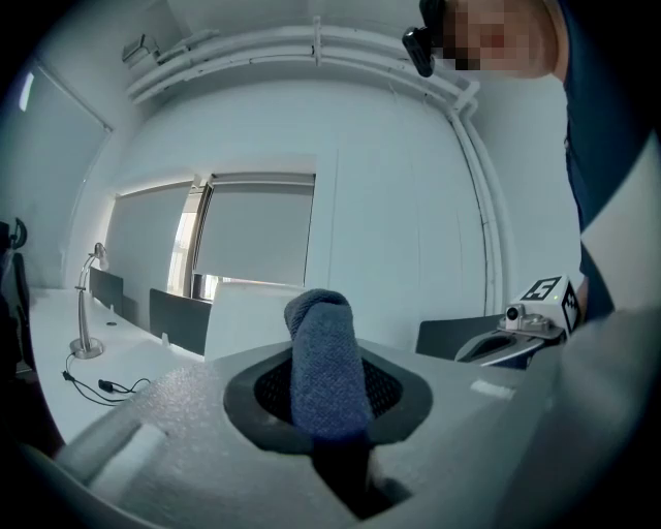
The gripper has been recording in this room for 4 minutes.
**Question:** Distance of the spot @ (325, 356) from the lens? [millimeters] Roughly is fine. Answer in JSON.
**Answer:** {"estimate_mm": 62}

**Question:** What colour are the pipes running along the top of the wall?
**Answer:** The pipes are white.

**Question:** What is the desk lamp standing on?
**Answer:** The desk lamp is standing on the desk on the left.

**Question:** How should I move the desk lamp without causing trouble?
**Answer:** Hold it by its base and stem, and keep its cable from snagging as you lift it.

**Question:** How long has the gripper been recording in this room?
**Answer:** It has been recording for 4 minutes.

